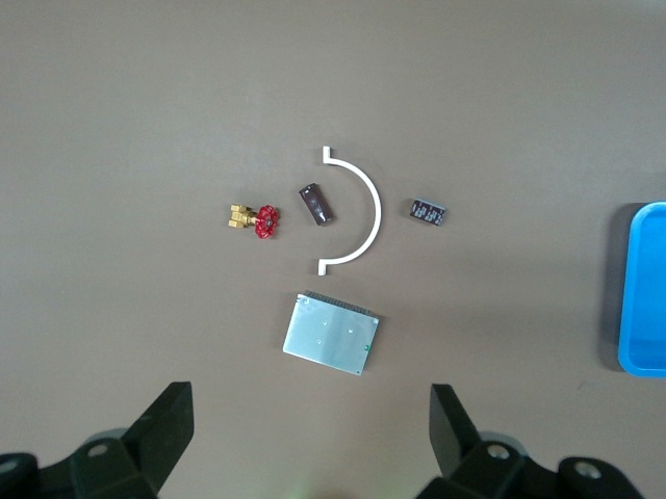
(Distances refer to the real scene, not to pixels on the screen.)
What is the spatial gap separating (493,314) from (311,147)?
39.1 centimetres

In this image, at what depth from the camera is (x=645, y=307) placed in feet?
2.022

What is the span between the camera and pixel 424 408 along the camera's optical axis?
2.200 feet

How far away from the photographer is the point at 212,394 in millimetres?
700

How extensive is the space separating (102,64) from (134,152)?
0.476ft

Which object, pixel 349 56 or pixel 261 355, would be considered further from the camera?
pixel 261 355

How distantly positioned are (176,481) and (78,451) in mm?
756

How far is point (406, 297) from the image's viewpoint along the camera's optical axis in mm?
649

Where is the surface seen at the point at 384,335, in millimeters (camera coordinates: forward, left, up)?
(660, -79, -133)

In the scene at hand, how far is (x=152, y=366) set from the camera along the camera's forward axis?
0.703 metres

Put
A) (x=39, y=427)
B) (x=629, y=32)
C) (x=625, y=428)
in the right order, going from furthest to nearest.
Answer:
1. (x=39, y=427)
2. (x=625, y=428)
3. (x=629, y=32)

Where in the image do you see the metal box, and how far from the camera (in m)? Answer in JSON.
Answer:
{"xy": [331, 333], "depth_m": 0.628}

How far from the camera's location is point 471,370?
0.655m

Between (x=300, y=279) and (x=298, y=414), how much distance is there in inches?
9.34

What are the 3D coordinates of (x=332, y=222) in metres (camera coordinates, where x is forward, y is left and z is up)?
(0.643, 0.006, 0.049)

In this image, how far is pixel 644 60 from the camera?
572mm

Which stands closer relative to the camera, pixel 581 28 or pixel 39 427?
pixel 581 28

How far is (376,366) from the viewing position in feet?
2.192
